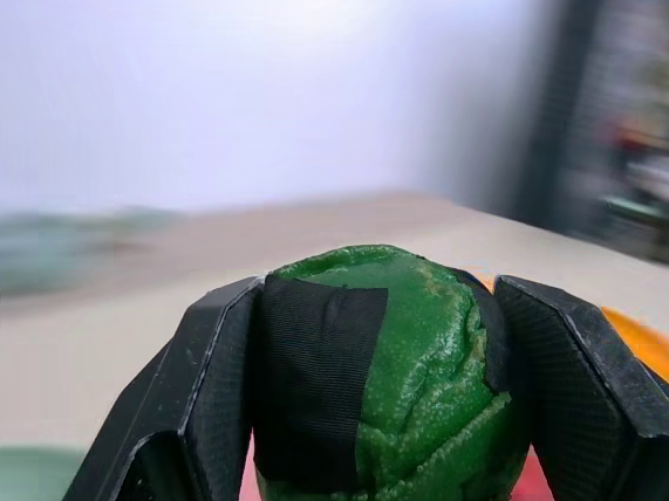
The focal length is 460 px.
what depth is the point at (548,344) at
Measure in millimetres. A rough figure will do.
74 mm
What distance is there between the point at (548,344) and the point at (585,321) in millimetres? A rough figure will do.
7 mm
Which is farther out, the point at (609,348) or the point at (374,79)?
the point at (374,79)
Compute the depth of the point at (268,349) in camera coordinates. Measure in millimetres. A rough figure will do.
82 mm
